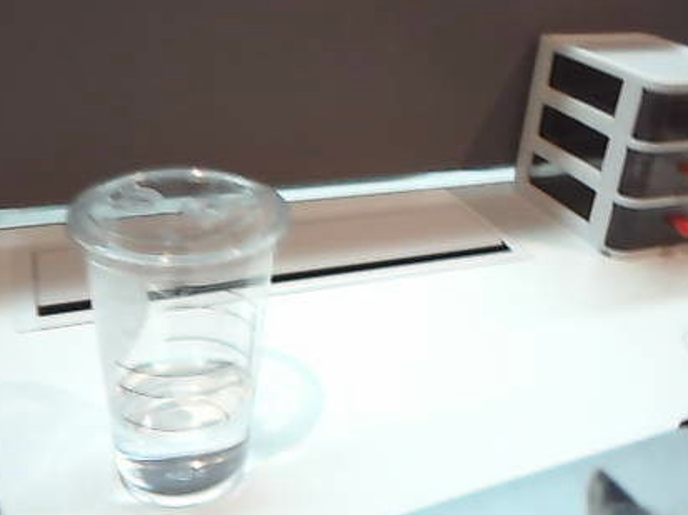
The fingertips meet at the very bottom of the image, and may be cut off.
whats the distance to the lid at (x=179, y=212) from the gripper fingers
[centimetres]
roughly 24.9 cm

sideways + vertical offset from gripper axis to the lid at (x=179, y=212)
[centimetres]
left by 7.3 cm; down by 8.6 cm

